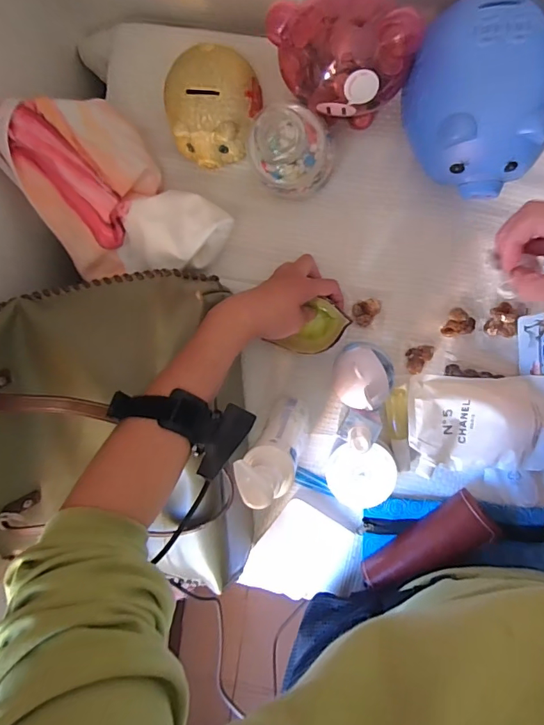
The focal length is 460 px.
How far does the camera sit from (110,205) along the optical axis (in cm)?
49.0

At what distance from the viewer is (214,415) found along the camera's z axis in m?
0.424

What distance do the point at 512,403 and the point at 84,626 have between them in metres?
0.437

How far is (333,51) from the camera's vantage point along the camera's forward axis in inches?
15.98

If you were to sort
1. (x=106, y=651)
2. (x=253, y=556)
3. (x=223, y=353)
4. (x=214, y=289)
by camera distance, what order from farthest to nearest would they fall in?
(x=253, y=556), (x=214, y=289), (x=223, y=353), (x=106, y=651)

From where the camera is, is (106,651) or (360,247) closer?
(106,651)

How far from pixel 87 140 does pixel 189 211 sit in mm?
119

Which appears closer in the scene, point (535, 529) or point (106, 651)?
point (106, 651)

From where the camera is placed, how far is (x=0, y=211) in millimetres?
530

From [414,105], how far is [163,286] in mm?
303

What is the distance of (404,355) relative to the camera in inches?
20.56

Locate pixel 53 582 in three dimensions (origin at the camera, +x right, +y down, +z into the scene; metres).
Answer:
(-0.133, 0.135, 0.299)

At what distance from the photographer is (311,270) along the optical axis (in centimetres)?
50.8

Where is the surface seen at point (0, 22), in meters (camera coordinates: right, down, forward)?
(-0.272, -0.344, 0.476)

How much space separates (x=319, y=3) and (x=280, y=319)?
0.279 meters

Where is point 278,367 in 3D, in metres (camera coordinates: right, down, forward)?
(0.009, 0.006, 0.552)

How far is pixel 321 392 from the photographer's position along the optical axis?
549 millimetres

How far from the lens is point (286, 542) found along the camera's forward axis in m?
0.572

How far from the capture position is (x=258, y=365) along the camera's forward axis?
551mm

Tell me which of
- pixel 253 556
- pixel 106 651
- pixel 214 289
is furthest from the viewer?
pixel 253 556

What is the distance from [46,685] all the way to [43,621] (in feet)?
0.131

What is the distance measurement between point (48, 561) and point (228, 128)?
0.400 m

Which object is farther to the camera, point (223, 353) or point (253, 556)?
point (253, 556)
